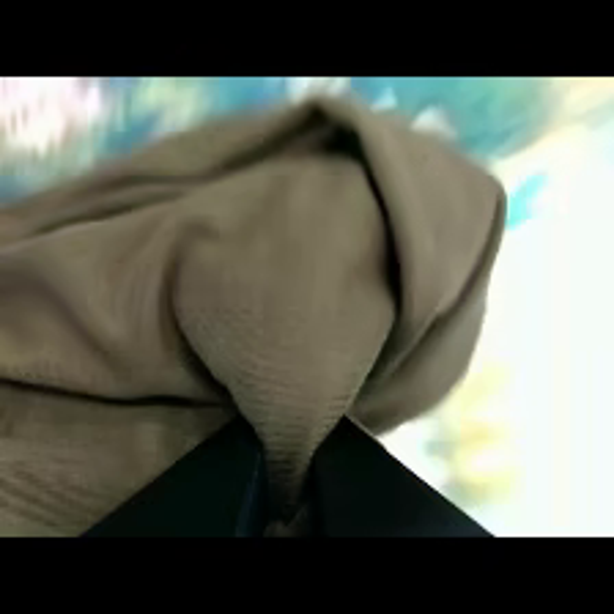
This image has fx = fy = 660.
What is the distance between pixel (522,138) and pixel (511,398), measured point to point (centimetres)?
Answer:
9.5 centimeters or so.
What is the distance between pixel (563,319) and pixel (135,100), measured point to point (centimetres)?
Answer:
19.1 centimeters or so.
What is the distance between pixel (587,280) and pixel (105,116), measured point to point (centimetres)?
Answer:
20.2 centimeters or so.
Depth of pixel (135,100) from the viewer (centimetres)?
Answer:
Pixel (135,100) sits about 27.7 centimeters away.
